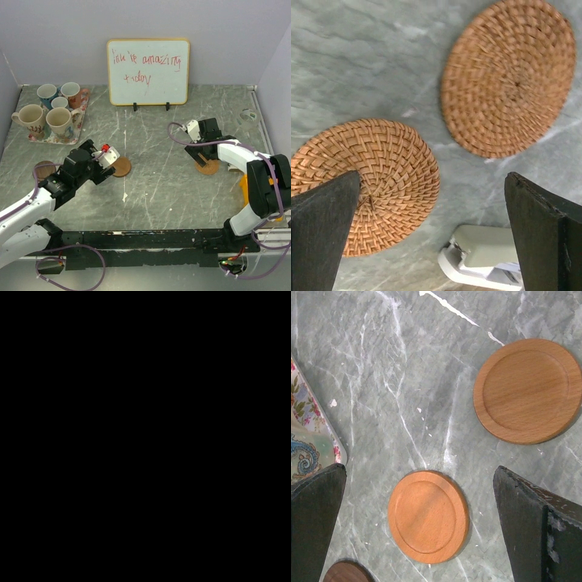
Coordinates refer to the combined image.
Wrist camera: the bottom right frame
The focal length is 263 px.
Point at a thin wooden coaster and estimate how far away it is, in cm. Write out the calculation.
Location: (428, 517)
Opposite edges: (428, 470), (428, 564)
Size in the image = 564 - 470 = 94 px
True size ≈ 8.9 cm
Distance = focal length × true size / size in the image = 263 × 8.9 / 94 = 24.9 cm
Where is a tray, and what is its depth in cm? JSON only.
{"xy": [310, 407], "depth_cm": 36.5}
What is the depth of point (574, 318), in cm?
21.1
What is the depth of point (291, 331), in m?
0.41
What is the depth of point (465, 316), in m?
0.26
